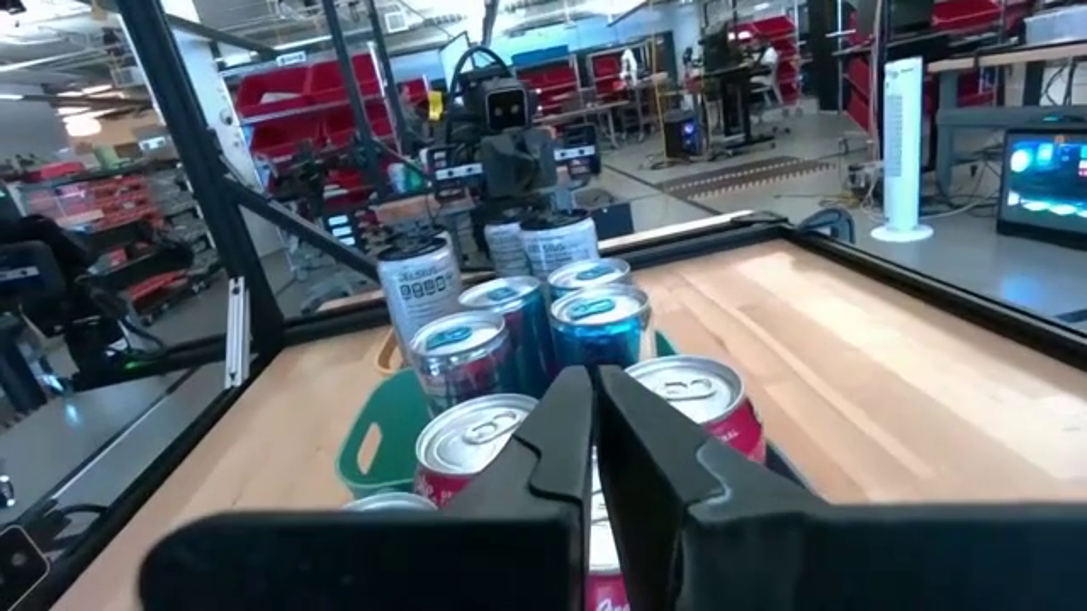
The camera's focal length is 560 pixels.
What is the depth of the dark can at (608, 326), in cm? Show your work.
True size ≈ 4.9 cm
Edge pixels: (553, 336), (650, 319)
Apparent size = √((650 − 553)² + (336 − 319)²) = 98 px
Distance = focal length × true size / apparent size = 560 × 4.9 / 98 = 28.0 cm
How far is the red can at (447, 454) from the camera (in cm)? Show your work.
True size ≈ 5.3 cm
Edge pixels: (414, 488), (508, 394)
Apparent size = √((508 − 414)² + (488 − 394)²) = 133 px
Distance = focal length × true size / apparent size = 560 × 5.3 / 133 = 22.3 cm
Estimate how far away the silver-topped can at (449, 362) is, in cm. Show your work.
True size ≈ 4.9 cm
Edge pixels: (417, 372), (509, 344)
Apparent size = √((509 − 417)² + (372 − 344)²) = 96 px
Distance = focal length × true size / apparent size = 560 × 4.9 / 96 = 28.6 cm
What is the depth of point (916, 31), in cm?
330.8
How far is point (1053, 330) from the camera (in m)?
0.40
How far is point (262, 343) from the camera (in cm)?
75.5
